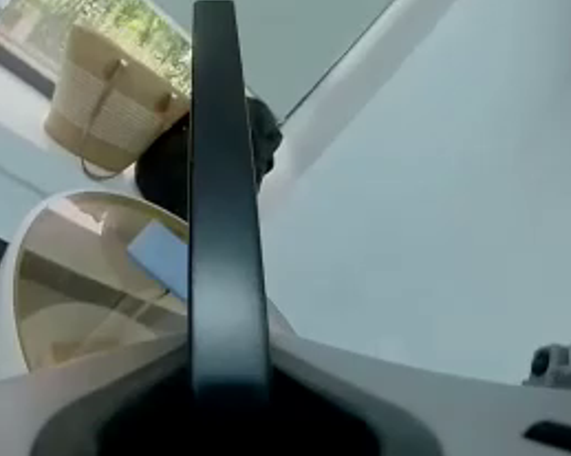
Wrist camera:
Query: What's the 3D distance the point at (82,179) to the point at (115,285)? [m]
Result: 0.414
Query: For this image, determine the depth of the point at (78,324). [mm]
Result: 326
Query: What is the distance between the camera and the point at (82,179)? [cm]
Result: 69.1
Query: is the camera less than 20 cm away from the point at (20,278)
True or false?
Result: false
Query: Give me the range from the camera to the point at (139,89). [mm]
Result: 696
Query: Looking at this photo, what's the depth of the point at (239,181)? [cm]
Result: 9.8
